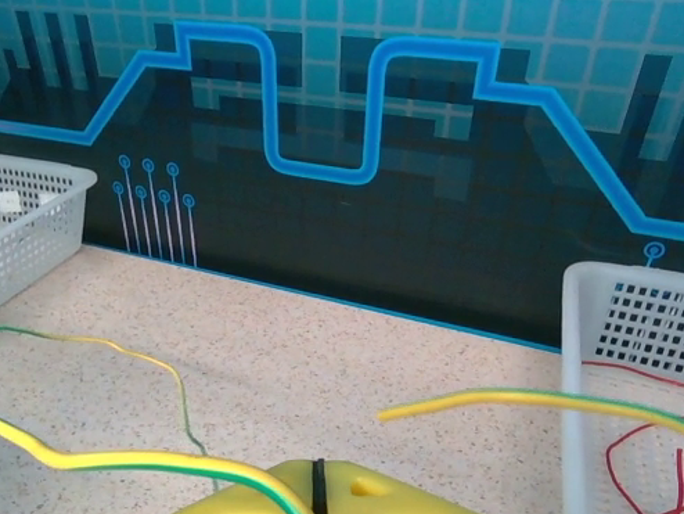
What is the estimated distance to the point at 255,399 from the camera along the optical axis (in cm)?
50.7

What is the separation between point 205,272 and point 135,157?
0.170 meters

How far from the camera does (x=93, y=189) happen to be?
28.71 inches

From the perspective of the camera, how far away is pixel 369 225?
0.616 m

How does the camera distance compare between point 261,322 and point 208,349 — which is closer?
point 208,349

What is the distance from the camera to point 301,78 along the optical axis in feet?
1.847

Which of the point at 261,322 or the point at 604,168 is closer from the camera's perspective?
the point at 604,168

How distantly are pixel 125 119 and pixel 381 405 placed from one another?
1.498 ft

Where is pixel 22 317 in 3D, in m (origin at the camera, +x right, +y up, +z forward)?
(-0.367, -0.070, 0.600)

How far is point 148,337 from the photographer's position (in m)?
0.580

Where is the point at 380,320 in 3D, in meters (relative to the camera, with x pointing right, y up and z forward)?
(0.043, -0.073, 0.620)

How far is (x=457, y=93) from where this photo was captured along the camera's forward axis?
1.710 ft

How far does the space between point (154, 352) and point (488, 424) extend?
341mm

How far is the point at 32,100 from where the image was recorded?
69.3 cm

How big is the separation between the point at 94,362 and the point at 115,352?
0.075 ft

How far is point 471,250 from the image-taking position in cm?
59.0

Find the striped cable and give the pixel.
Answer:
(78, 460)

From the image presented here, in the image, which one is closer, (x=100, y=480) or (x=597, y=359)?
(x=100, y=480)
